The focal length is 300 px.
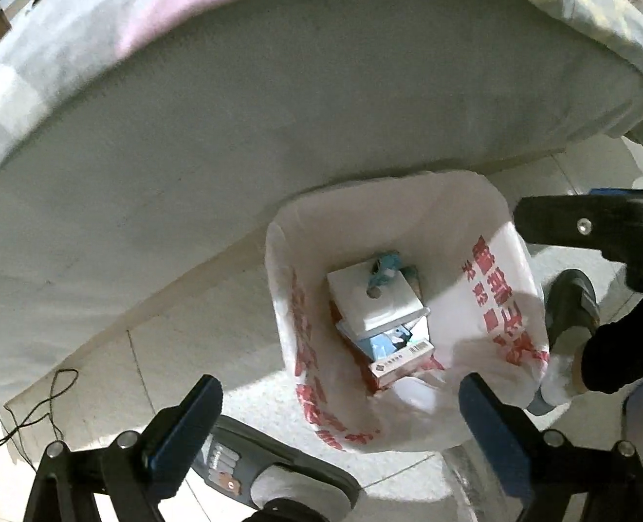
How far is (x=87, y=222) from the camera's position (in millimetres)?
104

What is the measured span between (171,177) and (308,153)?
0.273ft

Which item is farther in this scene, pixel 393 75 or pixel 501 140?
pixel 501 140

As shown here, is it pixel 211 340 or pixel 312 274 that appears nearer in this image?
pixel 312 274

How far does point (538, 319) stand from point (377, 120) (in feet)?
0.717

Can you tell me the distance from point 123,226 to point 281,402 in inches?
14.60

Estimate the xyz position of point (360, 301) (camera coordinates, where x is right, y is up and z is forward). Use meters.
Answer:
(0.052, -0.054, 0.390)

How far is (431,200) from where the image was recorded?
286 millimetres

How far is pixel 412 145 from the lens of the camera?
0.206 m

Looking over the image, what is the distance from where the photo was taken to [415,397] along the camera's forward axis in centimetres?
23.5

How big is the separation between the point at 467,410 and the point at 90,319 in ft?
0.915

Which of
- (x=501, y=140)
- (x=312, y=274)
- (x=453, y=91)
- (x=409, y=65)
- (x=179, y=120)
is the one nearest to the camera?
(x=179, y=120)

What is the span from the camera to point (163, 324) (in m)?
0.457

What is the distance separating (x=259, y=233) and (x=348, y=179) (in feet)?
0.324

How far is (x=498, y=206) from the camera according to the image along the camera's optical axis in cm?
24.9

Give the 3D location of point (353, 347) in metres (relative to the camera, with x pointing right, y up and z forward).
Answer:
(0.043, -0.117, 0.392)

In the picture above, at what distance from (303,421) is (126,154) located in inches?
16.66

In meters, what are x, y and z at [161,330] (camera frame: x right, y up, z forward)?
(-0.279, -0.113, 0.454)

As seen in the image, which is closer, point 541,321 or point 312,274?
point 541,321

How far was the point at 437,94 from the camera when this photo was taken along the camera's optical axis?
5.74 inches

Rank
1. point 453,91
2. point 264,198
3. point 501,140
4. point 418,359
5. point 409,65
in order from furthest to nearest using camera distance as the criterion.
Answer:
1. point 418,359
2. point 501,140
3. point 264,198
4. point 453,91
5. point 409,65

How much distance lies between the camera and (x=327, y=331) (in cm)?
34.8

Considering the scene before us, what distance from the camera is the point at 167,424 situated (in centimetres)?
7.1
